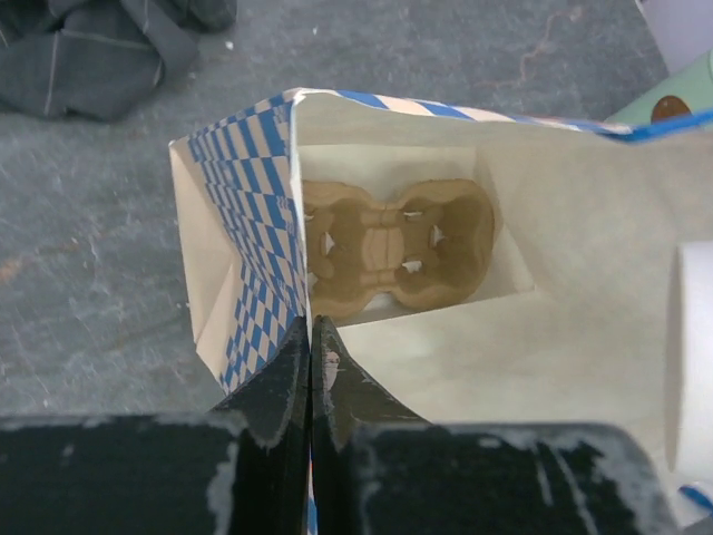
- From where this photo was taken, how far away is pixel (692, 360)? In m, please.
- Around 0.11 m.
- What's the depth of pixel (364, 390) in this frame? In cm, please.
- Somewhere near 9 cm.
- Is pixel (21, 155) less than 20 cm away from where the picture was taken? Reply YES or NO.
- NO
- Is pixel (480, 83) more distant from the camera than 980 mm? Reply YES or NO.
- NO
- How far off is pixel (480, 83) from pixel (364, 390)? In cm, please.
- I'd say 57 cm.
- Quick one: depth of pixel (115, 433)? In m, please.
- It's about 0.03 m away.
